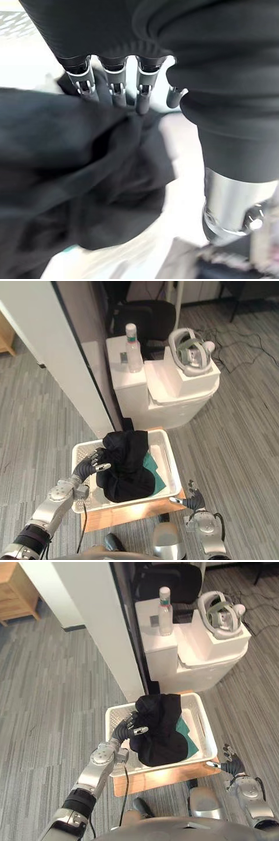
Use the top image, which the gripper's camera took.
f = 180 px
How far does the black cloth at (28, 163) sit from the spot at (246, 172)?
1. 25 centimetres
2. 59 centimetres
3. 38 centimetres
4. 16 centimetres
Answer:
4
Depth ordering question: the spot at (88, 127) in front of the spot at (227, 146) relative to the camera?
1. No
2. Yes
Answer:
1
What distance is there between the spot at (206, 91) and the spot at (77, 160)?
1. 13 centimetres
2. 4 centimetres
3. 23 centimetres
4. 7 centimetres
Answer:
1
